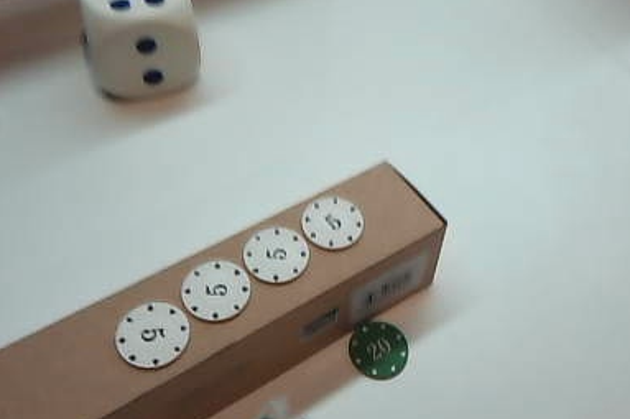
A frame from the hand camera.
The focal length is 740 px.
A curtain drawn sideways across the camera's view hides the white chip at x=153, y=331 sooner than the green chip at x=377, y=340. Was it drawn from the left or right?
Left.
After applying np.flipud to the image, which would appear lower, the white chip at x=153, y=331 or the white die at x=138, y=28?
The white die.
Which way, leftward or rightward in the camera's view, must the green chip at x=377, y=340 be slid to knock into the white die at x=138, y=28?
Leftward.
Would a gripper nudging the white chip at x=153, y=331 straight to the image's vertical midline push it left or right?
Right.
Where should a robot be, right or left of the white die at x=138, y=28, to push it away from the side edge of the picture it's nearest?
Left.
